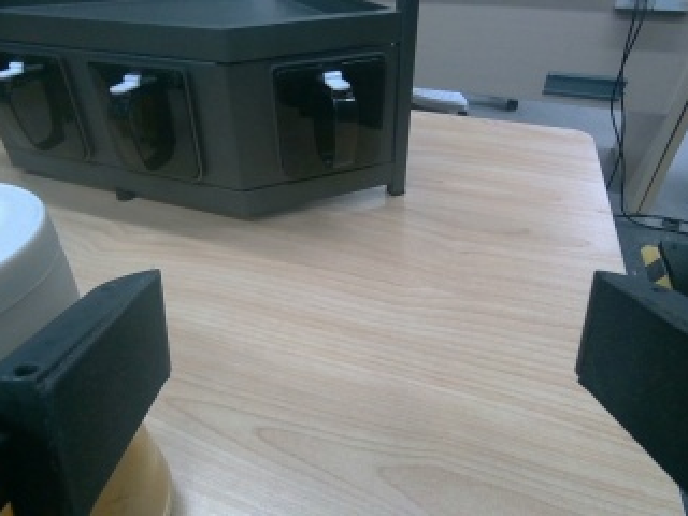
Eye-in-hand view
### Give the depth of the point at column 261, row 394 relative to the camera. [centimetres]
About 23.9 cm.

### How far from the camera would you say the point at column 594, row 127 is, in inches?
59.5 in from the camera.

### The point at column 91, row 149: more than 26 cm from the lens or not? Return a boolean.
True

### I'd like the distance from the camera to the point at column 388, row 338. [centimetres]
That's 27.2 cm.

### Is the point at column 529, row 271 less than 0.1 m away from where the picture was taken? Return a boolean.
False

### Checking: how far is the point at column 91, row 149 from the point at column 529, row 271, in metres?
About 0.364 m apart.

